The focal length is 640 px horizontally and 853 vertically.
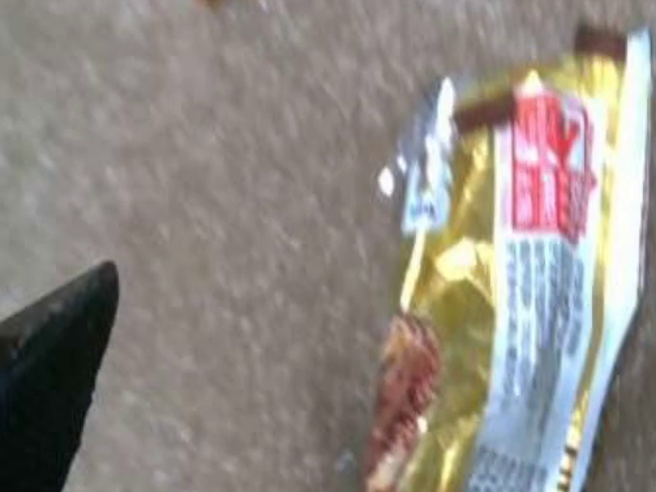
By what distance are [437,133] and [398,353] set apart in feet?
0.159

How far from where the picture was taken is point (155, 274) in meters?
0.216

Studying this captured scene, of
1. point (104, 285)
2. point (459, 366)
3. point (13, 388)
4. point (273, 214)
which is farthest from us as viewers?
point (273, 214)

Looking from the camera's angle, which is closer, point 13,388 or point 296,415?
point 13,388

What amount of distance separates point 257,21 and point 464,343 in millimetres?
125

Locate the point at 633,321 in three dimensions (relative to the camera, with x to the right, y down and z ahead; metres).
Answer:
(0.093, 0.017, 0.192)

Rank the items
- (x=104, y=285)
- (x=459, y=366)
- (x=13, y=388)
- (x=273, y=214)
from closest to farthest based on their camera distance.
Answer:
(x=13, y=388) < (x=104, y=285) < (x=459, y=366) < (x=273, y=214)

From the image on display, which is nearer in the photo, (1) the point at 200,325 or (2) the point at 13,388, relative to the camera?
(2) the point at 13,388

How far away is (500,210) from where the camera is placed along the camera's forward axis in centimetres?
17.7

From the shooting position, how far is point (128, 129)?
0.765 feet

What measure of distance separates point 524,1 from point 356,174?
0.255 feet

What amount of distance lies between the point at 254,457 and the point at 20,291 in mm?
94

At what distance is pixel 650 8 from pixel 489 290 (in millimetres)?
111

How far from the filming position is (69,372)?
0.099m

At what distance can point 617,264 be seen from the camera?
0.571ft

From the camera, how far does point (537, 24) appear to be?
22.6cm

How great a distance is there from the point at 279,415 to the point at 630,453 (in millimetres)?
105

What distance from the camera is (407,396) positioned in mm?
168

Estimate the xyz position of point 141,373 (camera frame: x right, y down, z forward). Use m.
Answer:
(-0.061, 0.031, 0.207)

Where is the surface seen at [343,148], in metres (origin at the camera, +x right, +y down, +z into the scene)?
(0.005, -0.025, 0.221)

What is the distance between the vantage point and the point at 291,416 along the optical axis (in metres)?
0.198

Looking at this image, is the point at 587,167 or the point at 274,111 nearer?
the point at 587,167

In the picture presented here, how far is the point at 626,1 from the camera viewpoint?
0.224m
